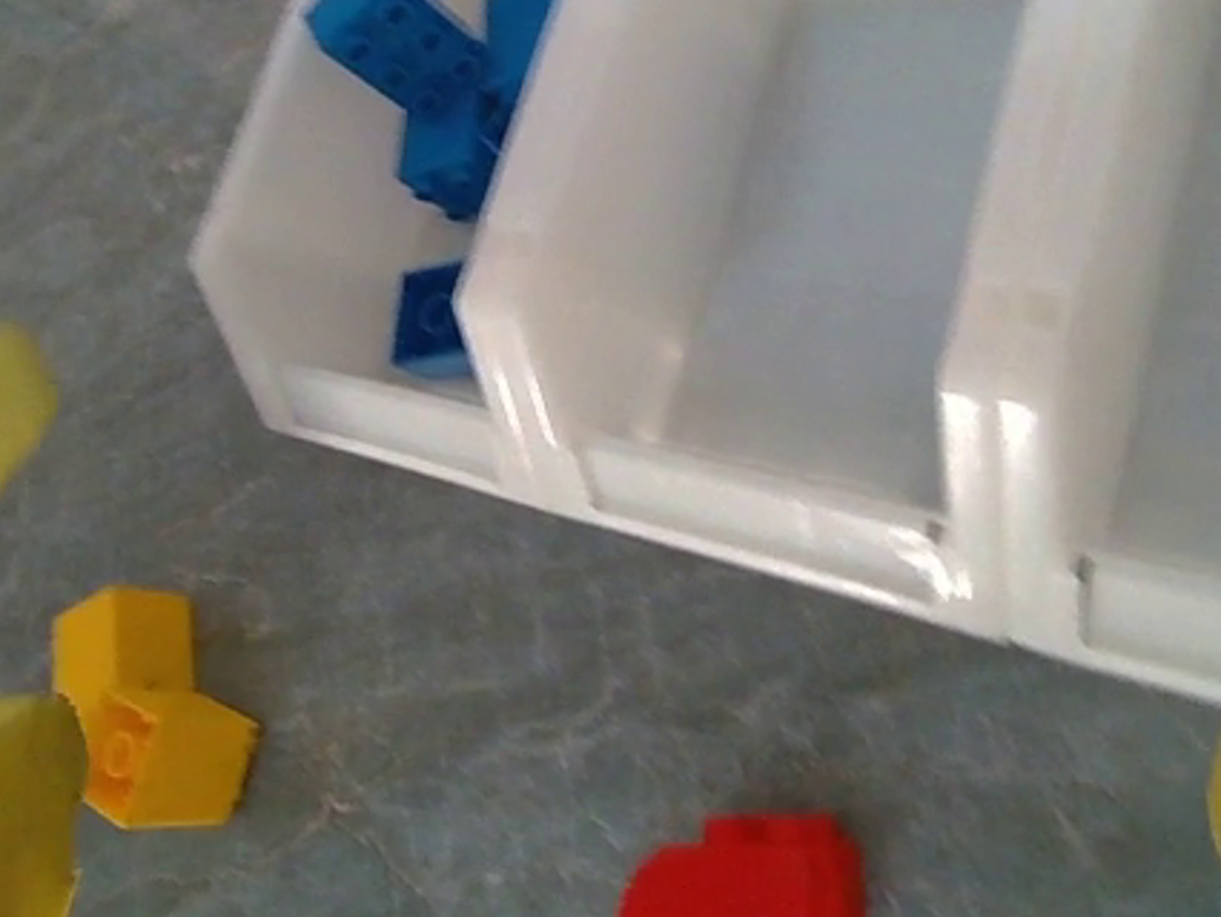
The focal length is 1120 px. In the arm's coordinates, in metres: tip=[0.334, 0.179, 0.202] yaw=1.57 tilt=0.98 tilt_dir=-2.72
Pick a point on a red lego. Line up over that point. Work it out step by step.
Red lego: pixel (766, 881)
Going straight down, the gripper lands at: (1100, 786)
Error right in the image ≈ -0.064 m
Error up in the image ≈ -0.018 m
Image right, in the arm's axes = (cos(yaw), sin(yaw)) = (cos(1.57), sin(1.57)) = (0.001, 1.000)
Image up, in the arm's axes = (-sin(yaw), cos(yaw)) = (-1.000, 0.001)
Move = error right * image right + error up * image up = -0.064 * (0.001, 1.000) + (-0.018) * (-1.000, 0.001) = (0.018, -0.064) m
Goal = tip + move = (0.334, 0.179) + (0.018, -0.064) = (0.352, 0.115) m
Length of the move = sqrt(0.018^2 + (-0.064)^2) = 0.066 m
Lined up to begin with (within 0.02 m)? 0.066 >= 0.02, so no
